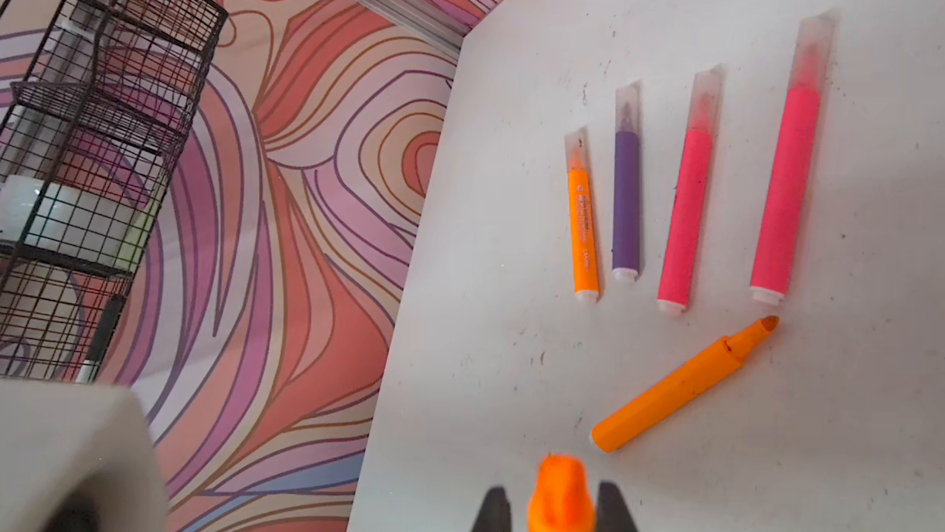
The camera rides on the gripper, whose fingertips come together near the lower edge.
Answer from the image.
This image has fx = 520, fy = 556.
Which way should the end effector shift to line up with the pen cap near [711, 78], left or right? Right!
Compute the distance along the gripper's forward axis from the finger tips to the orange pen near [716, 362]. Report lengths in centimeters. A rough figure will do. 12 centimeters from the fingertips.
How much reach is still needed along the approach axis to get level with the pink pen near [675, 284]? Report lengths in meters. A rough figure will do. The pink pen near [675, 284] is 0.17 meters ahead.
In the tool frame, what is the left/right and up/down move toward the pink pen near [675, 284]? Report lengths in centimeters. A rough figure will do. The alignment correction needed for the pink pen near [675, 284] in the end effector's frame is 7 centimeters to the right and 7 centimeters down.
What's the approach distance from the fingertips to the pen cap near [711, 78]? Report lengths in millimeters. Roughly 246 millimeters.
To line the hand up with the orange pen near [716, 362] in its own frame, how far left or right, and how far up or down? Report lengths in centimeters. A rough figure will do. Go 8 centimeters to the right and 8 centimeters down.
